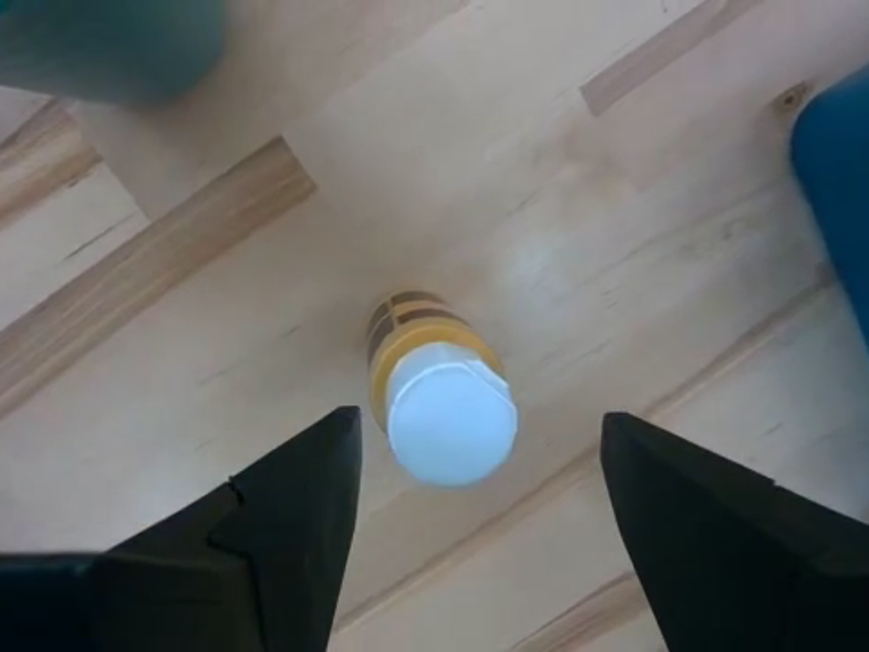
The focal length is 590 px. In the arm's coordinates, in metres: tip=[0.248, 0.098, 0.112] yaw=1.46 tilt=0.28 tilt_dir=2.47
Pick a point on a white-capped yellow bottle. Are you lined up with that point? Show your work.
White-capped yellow bottle: pixel (439, 393)
Where the gripper would land: (471, 418)
Error right in the picture ≈ -0.007 m
Error up in the picture ≈ 0.005 m
Picture right, in the arm's axes = (cos(yaw), sin(yaw)) = (cos(1.46), sin(1.46)) = (0.111, 0.994)
Picture up, in the arm's axes = (-sin(yaw), cos(yaw)) = (-0.994, 0.111)
Move = error right × picture right + error up × picture up = -0.007 × (0.111, 0.994) + 0.005 × (-0.994, 0.111) = (-0.006, -0.006) m
New position = tip + move = (0.248, 0.098) + (-0.006, -0.006) = (0.242, 0.092) m
Distance to move = √((-0.006)² + (-0.006)²) = 0.008 m
Lined up (within 0.02 m)? 0.008 < 0.02, so yes
